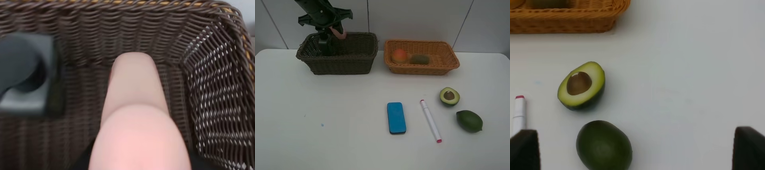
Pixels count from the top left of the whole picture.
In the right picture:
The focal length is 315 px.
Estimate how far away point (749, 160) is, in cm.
9.9
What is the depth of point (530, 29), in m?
0.539
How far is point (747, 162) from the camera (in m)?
0.101
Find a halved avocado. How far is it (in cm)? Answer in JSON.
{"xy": [581, 85], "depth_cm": 43.1}
